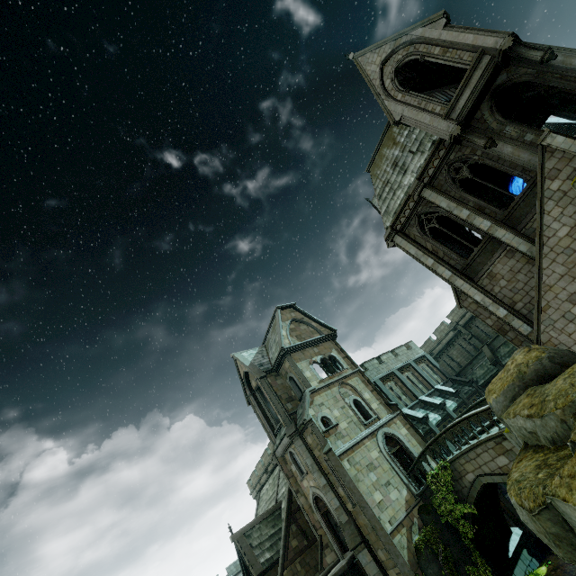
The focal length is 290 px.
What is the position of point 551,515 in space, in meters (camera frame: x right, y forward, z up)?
(4.17, 4.56, -3.60)

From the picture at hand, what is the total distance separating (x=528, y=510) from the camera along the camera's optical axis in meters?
4.87

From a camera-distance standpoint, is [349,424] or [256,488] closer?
[349,424]

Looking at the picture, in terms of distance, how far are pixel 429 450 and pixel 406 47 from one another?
2417 cm

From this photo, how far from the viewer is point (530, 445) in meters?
6.73

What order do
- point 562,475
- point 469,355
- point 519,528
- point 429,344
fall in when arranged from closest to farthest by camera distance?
point 562,475, point 519,528, point 469,355, point 429,344

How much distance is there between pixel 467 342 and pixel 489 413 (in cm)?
2359

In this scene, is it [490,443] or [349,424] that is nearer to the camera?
[490,443]

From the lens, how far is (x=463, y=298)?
681 inches

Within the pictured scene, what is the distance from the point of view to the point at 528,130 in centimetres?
1413

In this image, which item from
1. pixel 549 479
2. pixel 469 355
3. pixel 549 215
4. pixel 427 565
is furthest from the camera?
pixel 469 355

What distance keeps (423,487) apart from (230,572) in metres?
44.4

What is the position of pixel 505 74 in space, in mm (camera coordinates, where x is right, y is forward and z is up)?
(10996, 14570, 10814)

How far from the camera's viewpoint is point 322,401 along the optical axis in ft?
71.6

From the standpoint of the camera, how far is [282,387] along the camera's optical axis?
80.8ft

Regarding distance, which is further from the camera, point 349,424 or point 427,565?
point 349,424

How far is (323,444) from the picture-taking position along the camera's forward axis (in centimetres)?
1927

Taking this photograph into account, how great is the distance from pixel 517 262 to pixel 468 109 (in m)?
8.48

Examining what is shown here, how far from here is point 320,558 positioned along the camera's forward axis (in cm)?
1956

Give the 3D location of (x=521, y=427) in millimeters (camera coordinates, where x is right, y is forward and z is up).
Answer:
(5474, 6750, -3259)

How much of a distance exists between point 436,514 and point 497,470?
17.0 feet

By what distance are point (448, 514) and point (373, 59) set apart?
92.8 ft

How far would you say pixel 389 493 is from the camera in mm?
17812
